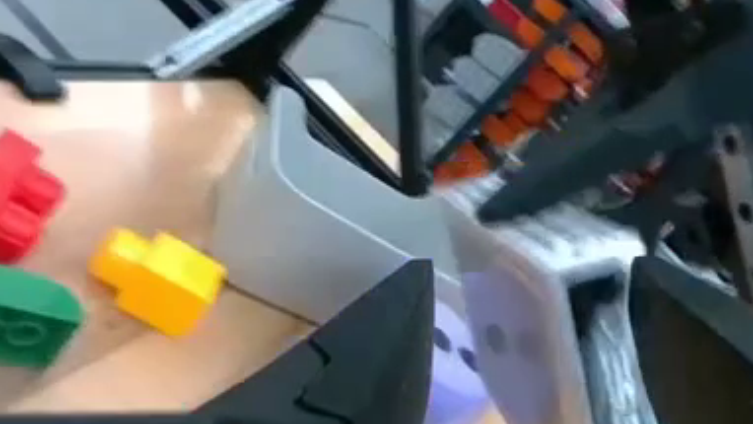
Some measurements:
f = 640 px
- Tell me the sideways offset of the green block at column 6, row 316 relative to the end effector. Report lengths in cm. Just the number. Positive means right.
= -19.0
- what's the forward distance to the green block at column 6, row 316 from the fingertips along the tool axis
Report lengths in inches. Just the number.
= 4.5
